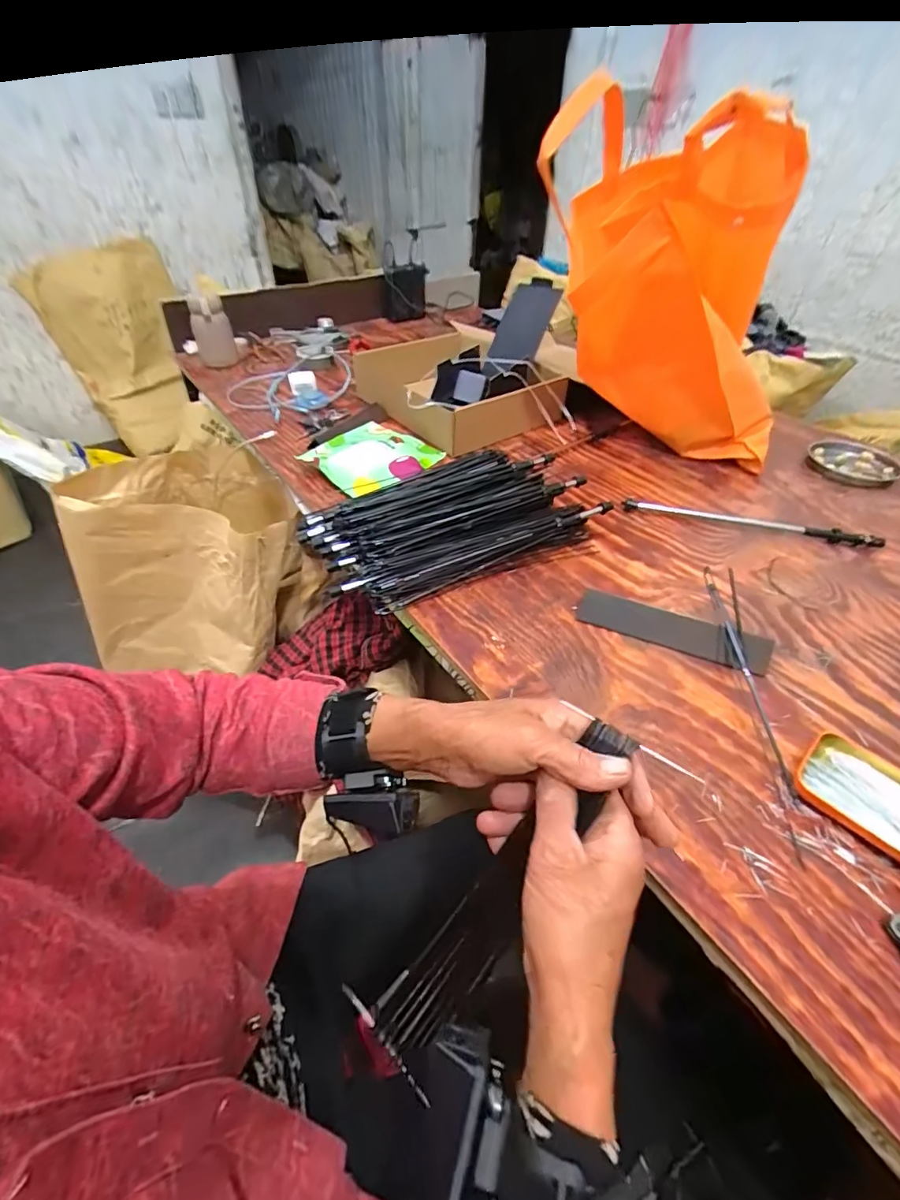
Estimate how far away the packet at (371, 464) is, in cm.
79.4
